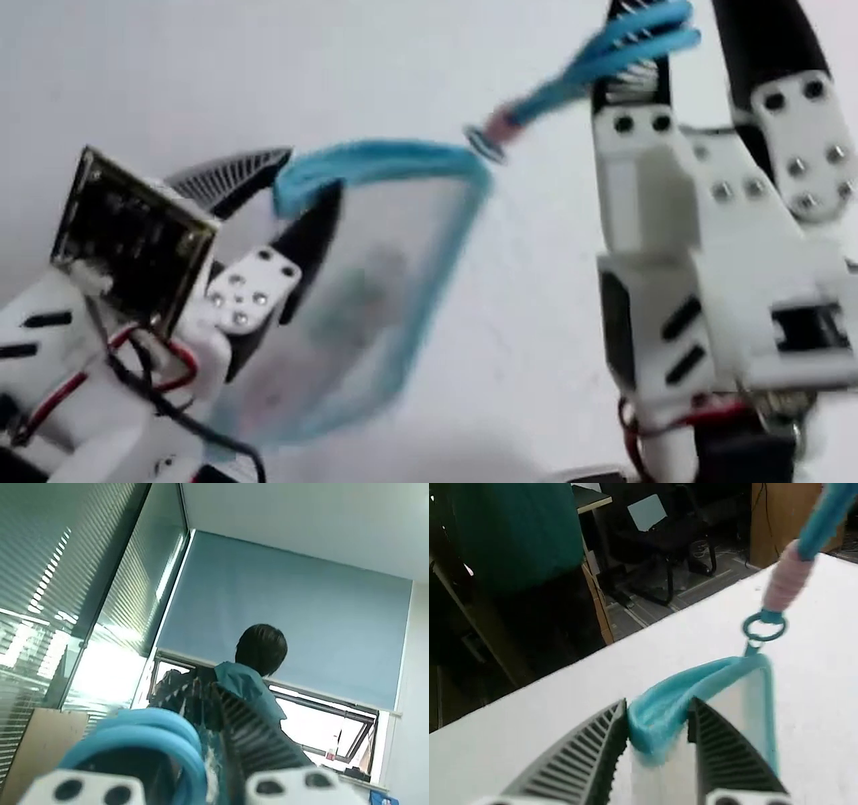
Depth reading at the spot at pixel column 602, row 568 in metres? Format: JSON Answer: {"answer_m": 2.52}
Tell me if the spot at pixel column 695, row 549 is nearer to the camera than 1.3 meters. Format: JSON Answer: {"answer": false}
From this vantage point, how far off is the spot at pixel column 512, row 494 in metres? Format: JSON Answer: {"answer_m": 0.90}
